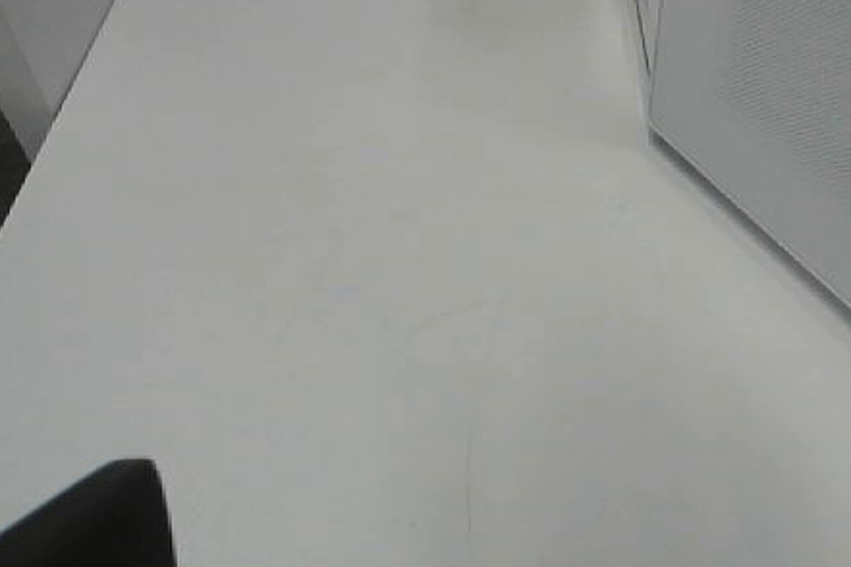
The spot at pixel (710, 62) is 7.7 cm above the table.
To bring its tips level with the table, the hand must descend 24.1 cm.
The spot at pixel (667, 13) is 8.3 cm above the table.
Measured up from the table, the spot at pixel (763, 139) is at 6.0 cm.
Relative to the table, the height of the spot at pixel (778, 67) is 10.2 cm.
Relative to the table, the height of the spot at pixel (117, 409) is 0.0 cm.
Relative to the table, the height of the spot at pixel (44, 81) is 1.9 cm.
